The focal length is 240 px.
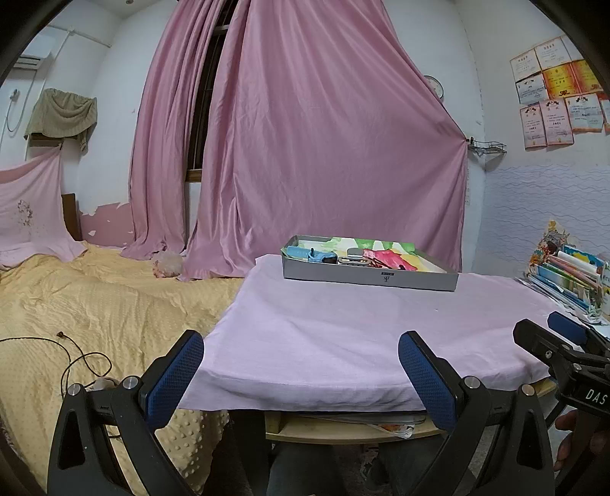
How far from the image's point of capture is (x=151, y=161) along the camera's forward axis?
4.257 ft

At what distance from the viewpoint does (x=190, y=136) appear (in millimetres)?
1221

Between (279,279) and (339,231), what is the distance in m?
0.889

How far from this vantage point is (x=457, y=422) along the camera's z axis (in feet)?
0.153

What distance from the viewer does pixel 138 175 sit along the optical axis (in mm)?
1315

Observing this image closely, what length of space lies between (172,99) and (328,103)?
3.332 ft

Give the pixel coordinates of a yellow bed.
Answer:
(95, 298)

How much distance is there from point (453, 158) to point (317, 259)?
1.311 metres

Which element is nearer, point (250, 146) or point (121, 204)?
point (250, 146)

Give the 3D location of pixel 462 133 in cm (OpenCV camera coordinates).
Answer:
(100.3, -82.5, 103.4)

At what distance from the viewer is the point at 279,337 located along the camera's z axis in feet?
0.775

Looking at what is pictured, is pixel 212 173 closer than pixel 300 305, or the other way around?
pixel 300 305

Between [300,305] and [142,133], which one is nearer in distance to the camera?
[300,305]

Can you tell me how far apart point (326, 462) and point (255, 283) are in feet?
1.091

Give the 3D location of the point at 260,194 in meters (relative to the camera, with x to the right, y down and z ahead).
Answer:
(-0.207, -0.364, 1.145)

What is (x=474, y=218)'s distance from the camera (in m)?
1.273

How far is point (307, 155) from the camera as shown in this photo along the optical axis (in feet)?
3.759

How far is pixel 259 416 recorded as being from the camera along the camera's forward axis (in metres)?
0.238
